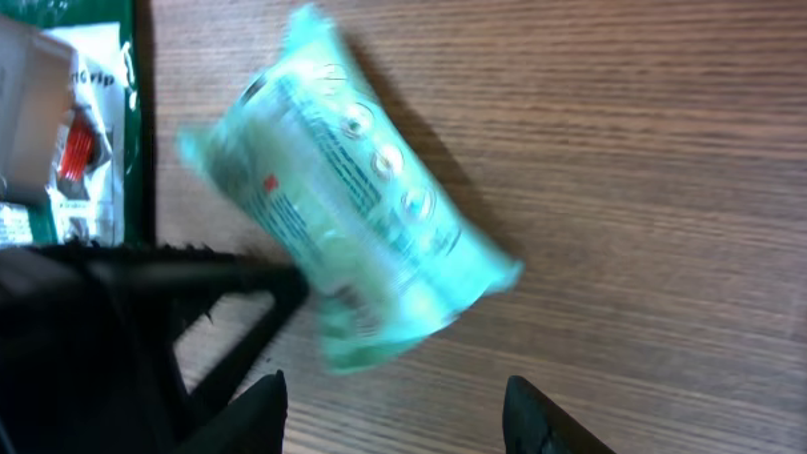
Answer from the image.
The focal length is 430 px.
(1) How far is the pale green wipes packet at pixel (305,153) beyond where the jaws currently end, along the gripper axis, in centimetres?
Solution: ~9.1 centimetres
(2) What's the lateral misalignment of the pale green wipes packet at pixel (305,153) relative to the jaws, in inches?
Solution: left by 1.3 inches
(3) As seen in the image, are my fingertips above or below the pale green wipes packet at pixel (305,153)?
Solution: below
